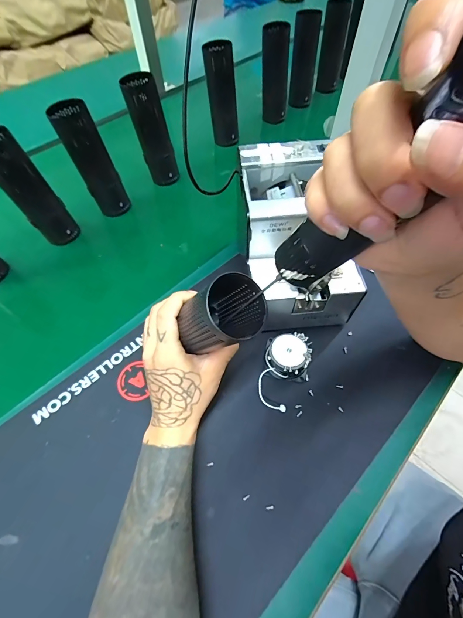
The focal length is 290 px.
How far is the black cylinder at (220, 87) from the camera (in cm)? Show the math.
Opposite edges: (216, 39), (225, 147)
Physical size ≈ 21.1 cm
Size in pixels = √((225 - 216)² + (147 - 39)²) = 108 px
Distance from the camera = focal length · physical size / size in pixels = 290 · 21.1 / 108 = 56.7 cm
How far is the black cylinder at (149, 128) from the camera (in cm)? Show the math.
Opposite edges: (133, 72), (170, 185)
Physical size ≈ 20.8 cm
Size in pixels = √((170 - 133)² + (185 - 72)²) = 119 px
Distance from the camera = focal length · physical size / size in pixels = 290 · 20.8 / 119 = 50.7 cm
